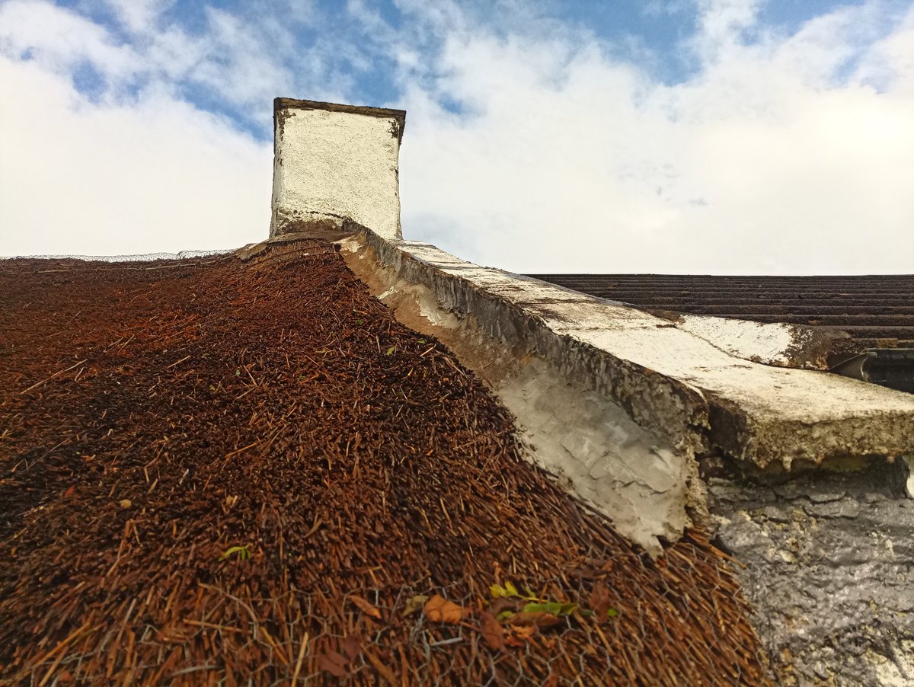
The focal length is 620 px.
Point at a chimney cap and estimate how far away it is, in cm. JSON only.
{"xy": [342, 109], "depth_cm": 384.6}
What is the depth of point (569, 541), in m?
1.385
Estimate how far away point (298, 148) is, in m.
3.686
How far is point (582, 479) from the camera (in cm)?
150.0
